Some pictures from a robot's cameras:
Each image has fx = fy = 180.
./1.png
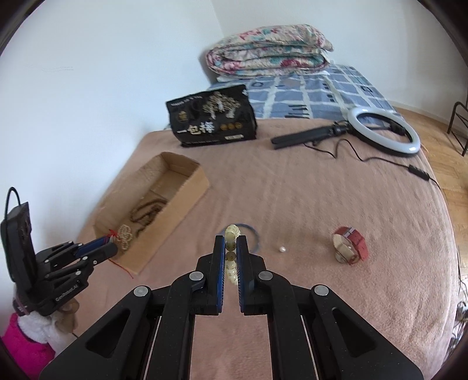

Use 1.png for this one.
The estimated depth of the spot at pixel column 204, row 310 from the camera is 6.3 cm.
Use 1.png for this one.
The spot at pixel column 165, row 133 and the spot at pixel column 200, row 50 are 72.5 cm apart.
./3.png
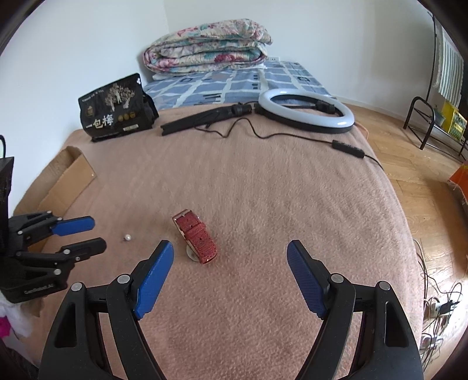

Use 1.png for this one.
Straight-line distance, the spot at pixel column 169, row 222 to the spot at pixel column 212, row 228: 8.3 cm.
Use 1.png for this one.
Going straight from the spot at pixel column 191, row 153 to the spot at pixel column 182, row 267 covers 32.6 cm.
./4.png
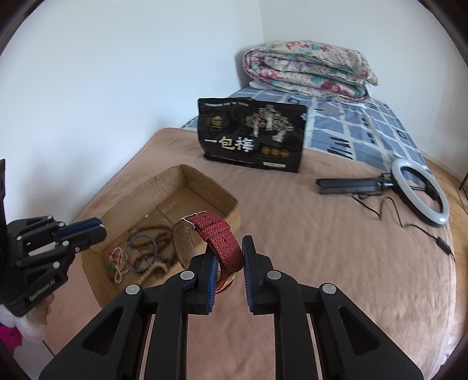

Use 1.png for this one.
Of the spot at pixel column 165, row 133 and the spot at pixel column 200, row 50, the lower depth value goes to the spot at pixel column 165, row 133.
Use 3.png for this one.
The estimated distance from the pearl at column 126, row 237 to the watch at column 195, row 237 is 11.8 cm.
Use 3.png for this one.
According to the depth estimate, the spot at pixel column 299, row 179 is 24.4 cm from the camera.
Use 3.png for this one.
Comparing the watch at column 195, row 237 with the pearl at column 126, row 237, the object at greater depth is the pearl.
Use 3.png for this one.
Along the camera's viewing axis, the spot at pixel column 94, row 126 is 37.4 cm out.
